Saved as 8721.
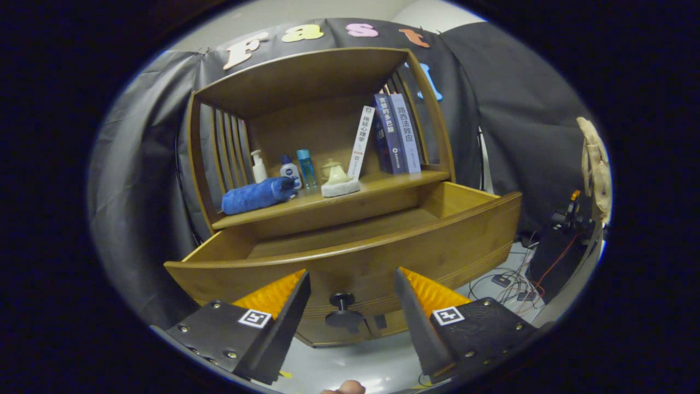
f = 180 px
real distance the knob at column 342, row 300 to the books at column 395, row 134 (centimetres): 44.4
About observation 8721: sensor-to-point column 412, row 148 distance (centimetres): 41.8
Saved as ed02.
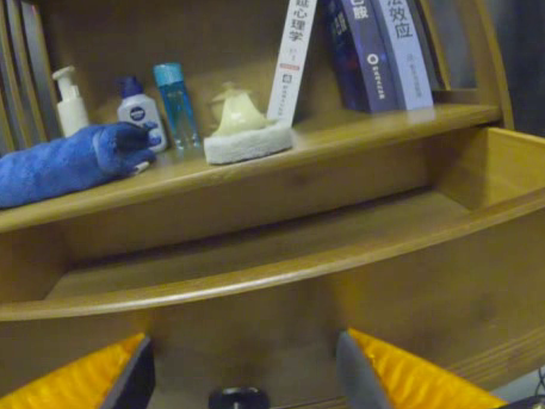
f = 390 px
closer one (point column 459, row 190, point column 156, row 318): point column 156, row 318
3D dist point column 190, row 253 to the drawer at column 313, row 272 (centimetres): 31.6
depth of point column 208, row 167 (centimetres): 31.8
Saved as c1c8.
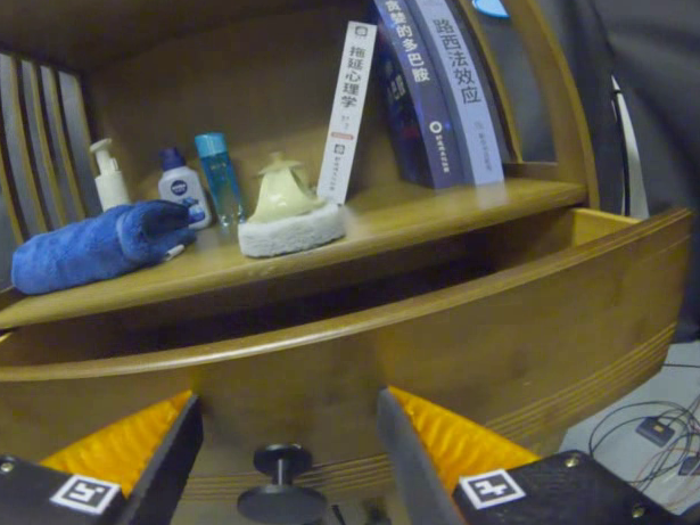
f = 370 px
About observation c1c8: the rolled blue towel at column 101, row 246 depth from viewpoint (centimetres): 26.1
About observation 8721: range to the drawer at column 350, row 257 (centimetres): 15.4
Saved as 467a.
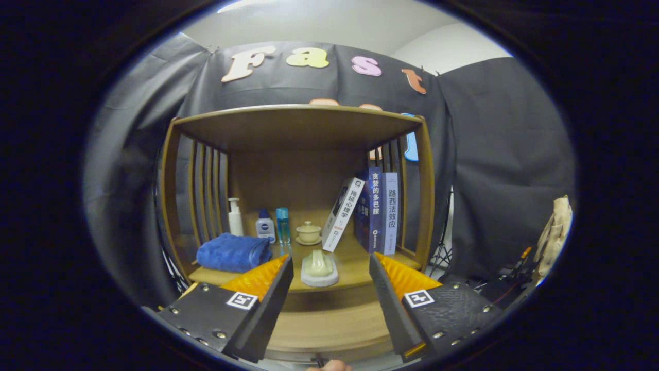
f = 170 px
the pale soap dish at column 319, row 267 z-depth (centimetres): 29.4
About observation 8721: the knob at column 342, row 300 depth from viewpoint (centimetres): 15.1
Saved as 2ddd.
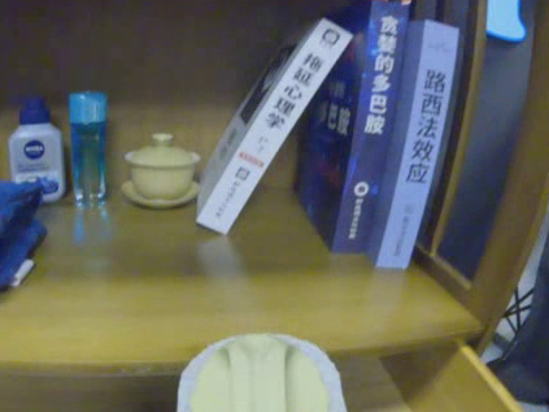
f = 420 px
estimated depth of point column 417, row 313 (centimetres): 30.0
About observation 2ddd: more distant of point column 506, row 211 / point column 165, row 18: point column 165, row 18
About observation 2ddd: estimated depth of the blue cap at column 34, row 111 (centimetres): 40.9
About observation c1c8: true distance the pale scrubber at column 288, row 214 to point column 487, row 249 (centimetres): 25.3
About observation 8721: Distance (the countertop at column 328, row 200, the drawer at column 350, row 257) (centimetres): 18.1
